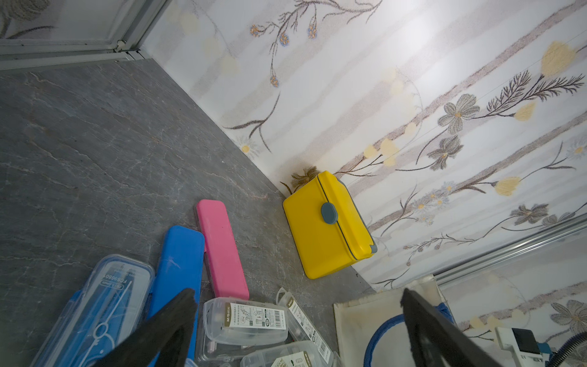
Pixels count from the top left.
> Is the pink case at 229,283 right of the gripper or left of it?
left
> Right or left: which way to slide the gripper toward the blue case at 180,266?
left
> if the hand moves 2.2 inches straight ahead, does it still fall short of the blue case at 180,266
yes
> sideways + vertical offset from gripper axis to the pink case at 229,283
left: 3.8 inches and down: 6.3 inches
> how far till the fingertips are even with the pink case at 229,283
5.2 inches
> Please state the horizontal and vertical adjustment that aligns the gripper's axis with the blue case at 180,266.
left: 5.5 inches and down: 4.1 inches
